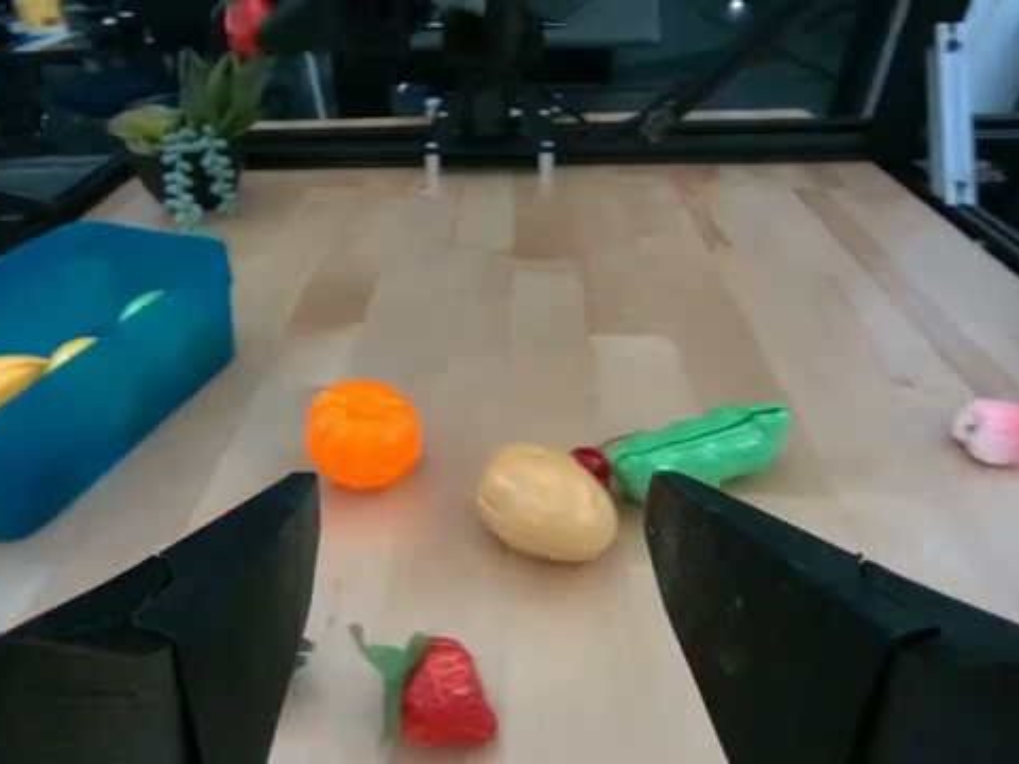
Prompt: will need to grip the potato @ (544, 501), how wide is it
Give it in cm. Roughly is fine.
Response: 5 centimeters

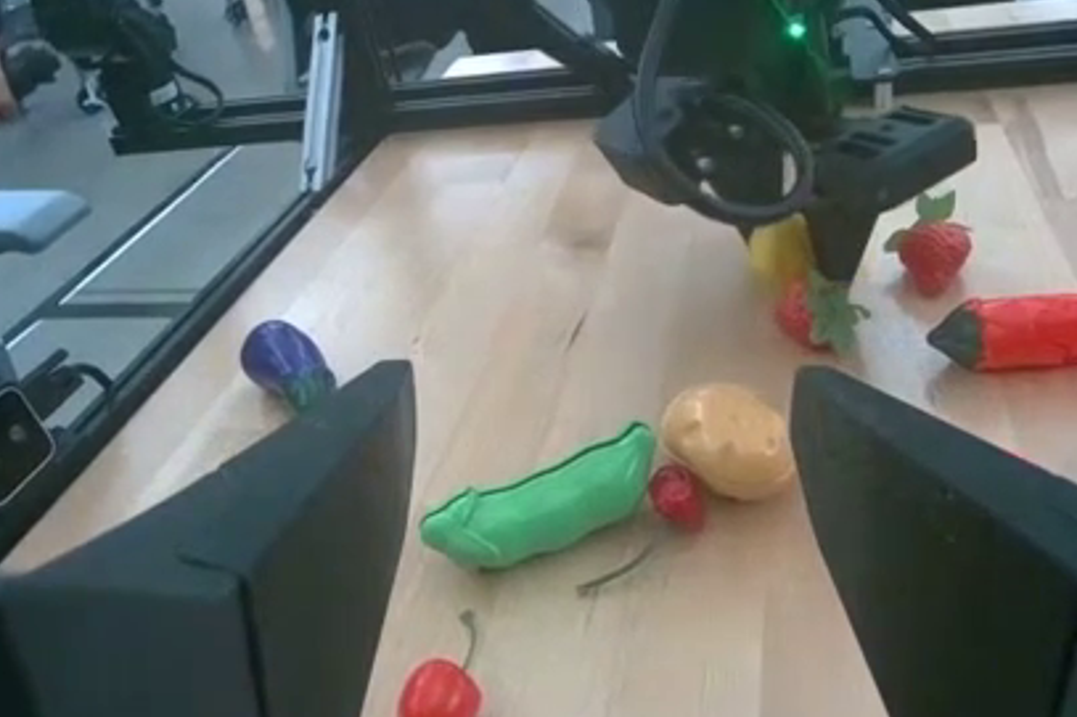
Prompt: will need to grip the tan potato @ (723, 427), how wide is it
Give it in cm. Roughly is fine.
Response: 5 centimeters

